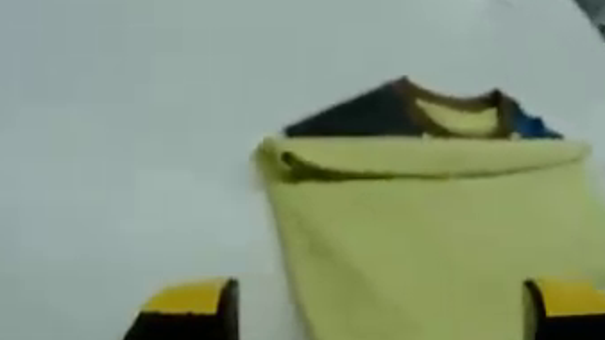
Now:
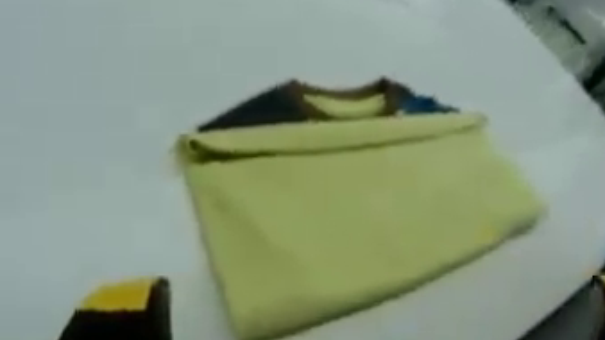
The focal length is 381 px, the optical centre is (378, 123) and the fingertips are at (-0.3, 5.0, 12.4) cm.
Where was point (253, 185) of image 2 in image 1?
[351, 215]
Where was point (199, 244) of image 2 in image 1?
[283, 278]
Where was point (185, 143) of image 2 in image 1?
[274, 152]
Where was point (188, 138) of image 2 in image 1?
[278, 146]
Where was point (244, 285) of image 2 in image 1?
out of view
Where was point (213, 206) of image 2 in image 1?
[307, 247]
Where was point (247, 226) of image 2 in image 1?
[348, 276]
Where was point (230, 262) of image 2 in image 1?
[322, 313]
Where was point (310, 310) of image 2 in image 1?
out of view
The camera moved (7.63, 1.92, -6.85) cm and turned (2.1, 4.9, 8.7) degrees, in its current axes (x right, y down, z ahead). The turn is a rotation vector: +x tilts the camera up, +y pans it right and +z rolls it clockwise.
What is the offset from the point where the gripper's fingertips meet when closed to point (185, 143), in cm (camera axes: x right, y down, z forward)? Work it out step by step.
Same point in image 1: (274, 152)
Lens distortion: too large to triangulate
Depth ≈ 27.9 cm
Right of the camera ≈ -15.5 cm
Down from the camera ≈ 1.6 cm
From the fingertips = (right, down, depth) - fingertips = (-15.5, 1.6, 27.9) - (-0.3, 5.0, 12.4) = (-15.2, -3.4, 15.5) cm
If I closed now, would that point be between the fingertips? no
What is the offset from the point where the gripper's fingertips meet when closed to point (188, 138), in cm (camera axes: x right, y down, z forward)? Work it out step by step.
Same point in image 1: (278, 146)
Lens distortion: too large to triangulate
Depth ≈ 27.7 cm
Right of the camera ≈ -15.1 cm
Down from the camera ≈ 1.2 cm
From the fingertips = (right, down, depth) - fingertips = (-15.1, 1.2, 27.7) - (-0.3, 5.0, 12.4) = (-14.8, -3.8, 15.3) cm
If I closed now, would that point be between the fingertips? no
